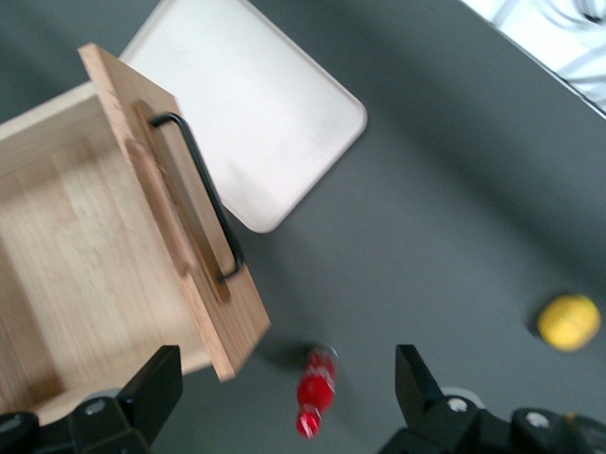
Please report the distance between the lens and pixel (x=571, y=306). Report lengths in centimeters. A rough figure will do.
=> about 53 centimeters
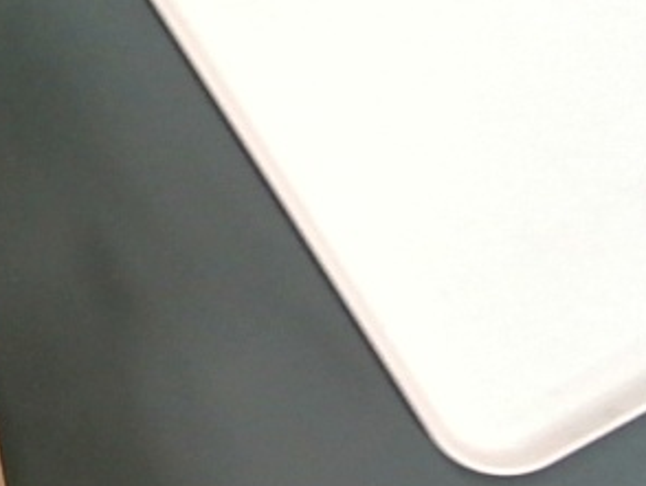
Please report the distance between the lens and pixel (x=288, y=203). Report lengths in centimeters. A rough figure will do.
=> about 37 centimeters
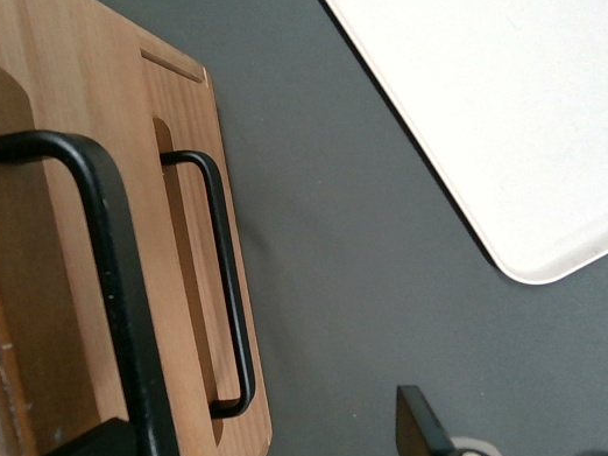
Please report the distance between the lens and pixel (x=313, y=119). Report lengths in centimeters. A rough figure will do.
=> about 38 centimeters
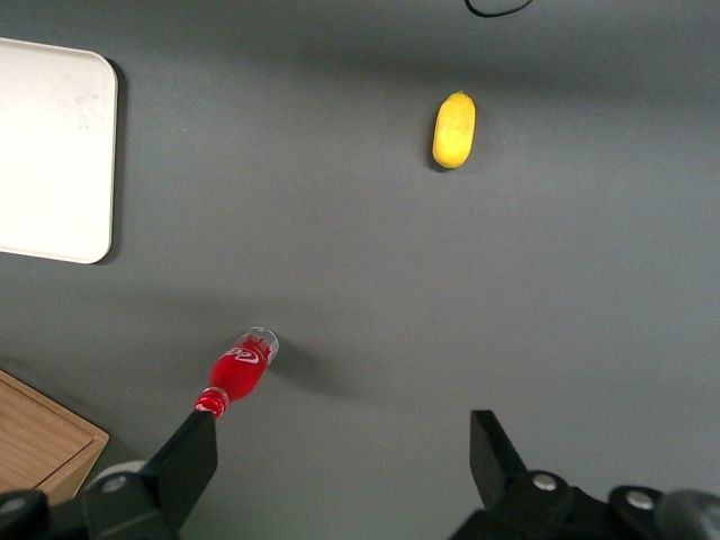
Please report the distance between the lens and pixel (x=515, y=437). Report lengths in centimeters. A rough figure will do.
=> about 63 centimeters
